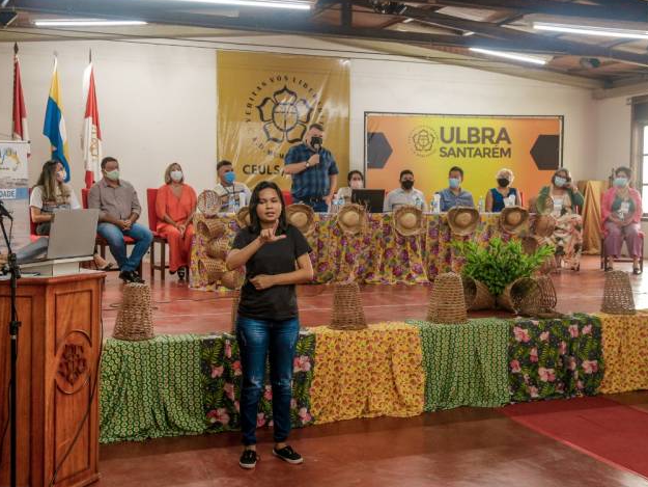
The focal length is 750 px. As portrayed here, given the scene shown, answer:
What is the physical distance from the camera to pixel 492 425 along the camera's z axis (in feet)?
13.7

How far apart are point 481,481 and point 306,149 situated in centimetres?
486

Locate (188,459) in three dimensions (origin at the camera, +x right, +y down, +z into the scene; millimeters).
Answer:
(-646, 1025, 3568)

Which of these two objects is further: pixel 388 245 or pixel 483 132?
pixel 483 132

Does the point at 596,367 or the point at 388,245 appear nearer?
the point at 596,367

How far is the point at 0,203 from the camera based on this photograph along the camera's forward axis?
265 cm

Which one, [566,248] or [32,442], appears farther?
[566,248]

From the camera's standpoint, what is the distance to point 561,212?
29.6ft

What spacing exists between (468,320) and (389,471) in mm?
1397

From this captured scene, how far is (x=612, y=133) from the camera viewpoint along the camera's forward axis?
13.1 m

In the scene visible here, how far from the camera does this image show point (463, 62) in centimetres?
1220

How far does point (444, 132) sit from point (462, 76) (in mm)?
1100

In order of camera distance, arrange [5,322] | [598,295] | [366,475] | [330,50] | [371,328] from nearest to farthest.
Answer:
[5,322], [366,475], [371,328], [598,295], [330,50]

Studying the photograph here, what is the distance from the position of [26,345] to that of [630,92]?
475 inches

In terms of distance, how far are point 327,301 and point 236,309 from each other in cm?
221

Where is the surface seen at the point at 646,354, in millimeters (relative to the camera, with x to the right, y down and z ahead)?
(2138, 735, 4970)

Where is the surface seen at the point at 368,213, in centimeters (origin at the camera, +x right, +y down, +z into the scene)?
(46, -31, 772)

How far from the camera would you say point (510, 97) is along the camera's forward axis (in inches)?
497

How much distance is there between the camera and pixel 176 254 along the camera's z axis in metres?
7.87

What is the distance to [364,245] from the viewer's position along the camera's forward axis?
7.64 metres

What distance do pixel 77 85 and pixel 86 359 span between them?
7.89m

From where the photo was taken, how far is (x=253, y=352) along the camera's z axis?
3.39 metres

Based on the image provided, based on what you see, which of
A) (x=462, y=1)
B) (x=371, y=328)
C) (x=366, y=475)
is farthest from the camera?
(x=462, y=1)
